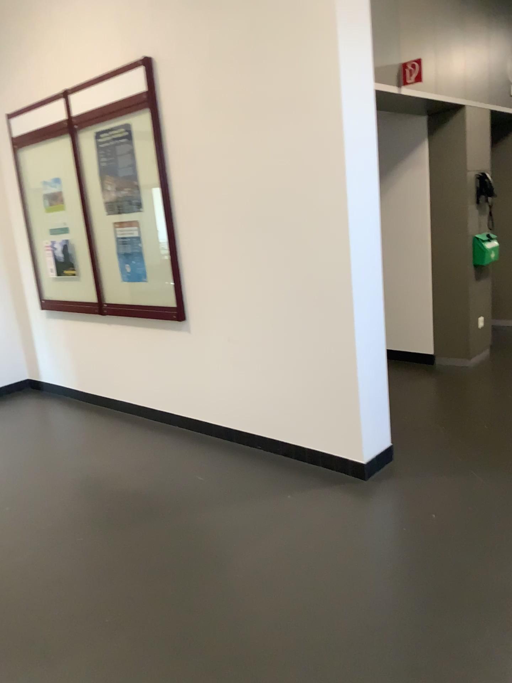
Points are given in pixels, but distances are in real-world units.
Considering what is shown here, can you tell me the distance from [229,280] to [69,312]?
183 cm

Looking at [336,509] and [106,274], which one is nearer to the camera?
[336,509]

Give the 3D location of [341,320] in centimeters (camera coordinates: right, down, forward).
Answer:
(43, -10, 289)

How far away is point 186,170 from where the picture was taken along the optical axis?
340 centimetres

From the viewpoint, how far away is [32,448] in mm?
3879

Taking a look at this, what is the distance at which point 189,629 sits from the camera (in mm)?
2041

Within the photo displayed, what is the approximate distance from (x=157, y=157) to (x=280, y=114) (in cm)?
97

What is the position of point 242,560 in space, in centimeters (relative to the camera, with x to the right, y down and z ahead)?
(-6, 94, 242)

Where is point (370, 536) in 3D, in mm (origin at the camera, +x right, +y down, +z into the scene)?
(504, 872, 2510)

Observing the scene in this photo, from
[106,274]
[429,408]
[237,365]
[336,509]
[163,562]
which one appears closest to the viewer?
[163,562]

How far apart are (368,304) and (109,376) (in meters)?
2.38

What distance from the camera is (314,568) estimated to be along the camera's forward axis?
232 centimetres

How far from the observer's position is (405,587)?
216 centimetres

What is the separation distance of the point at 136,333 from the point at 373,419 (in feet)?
6.27

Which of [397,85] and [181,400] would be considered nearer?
[397,85]

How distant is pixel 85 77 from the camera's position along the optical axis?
12.5 ft

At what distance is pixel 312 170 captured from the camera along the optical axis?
2811mm

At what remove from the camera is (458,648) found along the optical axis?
185 centimetres

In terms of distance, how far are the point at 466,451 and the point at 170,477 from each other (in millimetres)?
1710

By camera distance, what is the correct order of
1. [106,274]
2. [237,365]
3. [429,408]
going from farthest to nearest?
[106,274] > [429,408] > [237,365]

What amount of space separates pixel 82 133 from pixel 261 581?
319cm

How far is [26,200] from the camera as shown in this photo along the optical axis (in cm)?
464

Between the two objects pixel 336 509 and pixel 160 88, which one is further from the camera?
pixel 160 88
